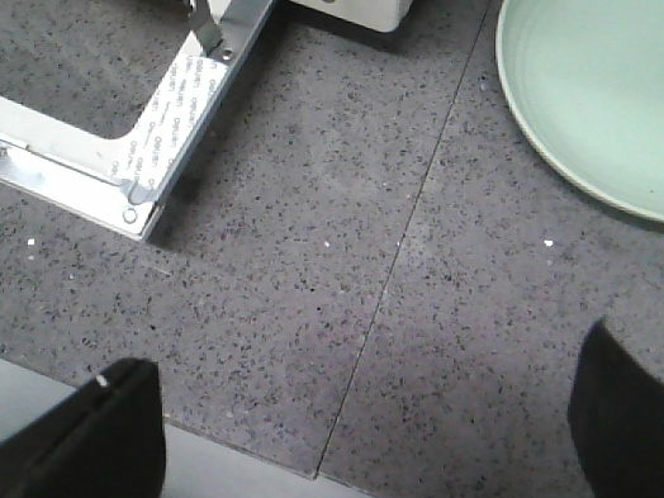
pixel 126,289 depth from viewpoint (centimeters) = 32.2
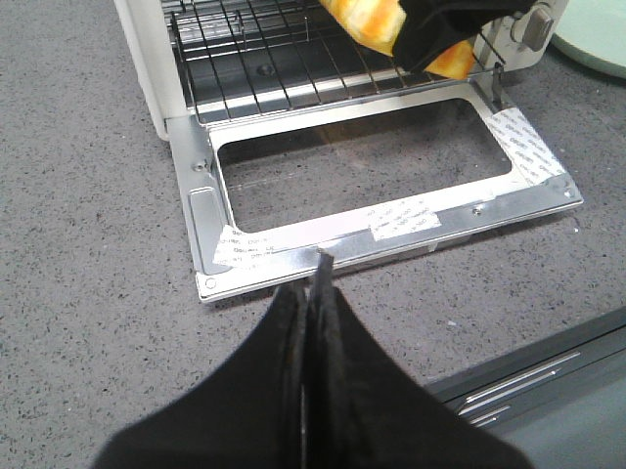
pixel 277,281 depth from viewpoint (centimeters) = 31.3
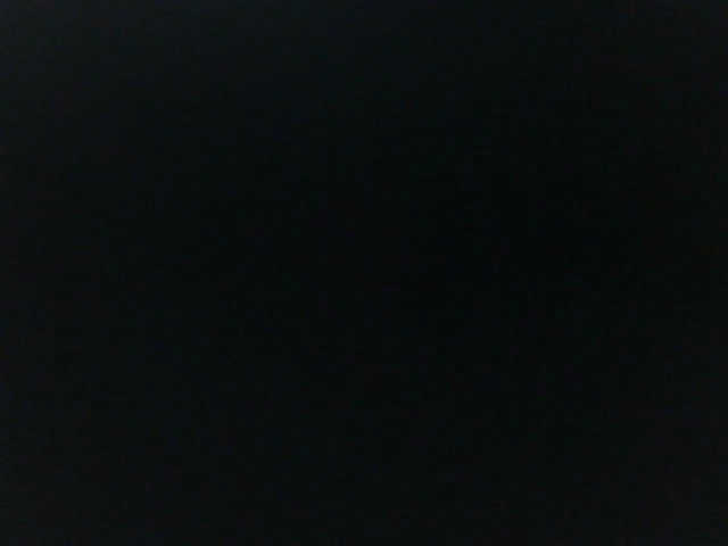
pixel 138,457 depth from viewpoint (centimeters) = 3.5
